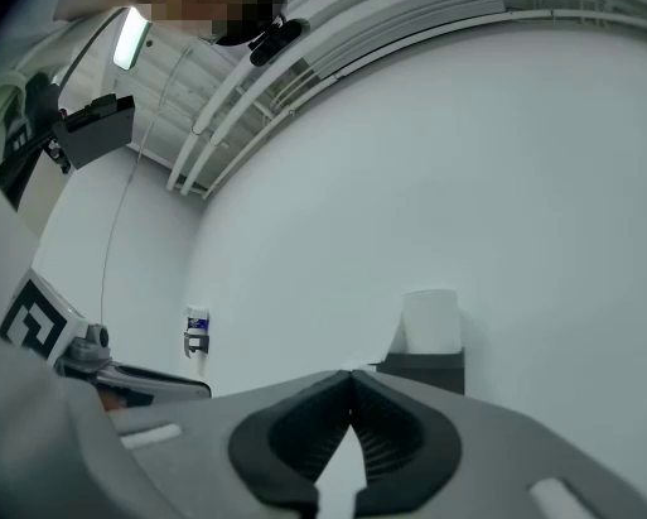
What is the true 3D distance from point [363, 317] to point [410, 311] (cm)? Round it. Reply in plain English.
Going straight from point [363, 317] to point [410, 311] covers 14cm.
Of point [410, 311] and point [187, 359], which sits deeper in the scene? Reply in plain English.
Out of point [410, 311] and point [187, 359], the one further from the camera is point [187, 359].
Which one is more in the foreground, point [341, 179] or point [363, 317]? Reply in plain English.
The nearer to the camera, of point [341, 179] and point [363, 317], is point [363, 317].
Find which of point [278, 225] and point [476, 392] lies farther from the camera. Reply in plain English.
When point [278, 225] and point [476, 392] are compared by camera distance, the farther is point [278, 225].
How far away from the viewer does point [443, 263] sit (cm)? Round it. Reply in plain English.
Along the camera's viewing axis, point [443, 263] is 33cm out.
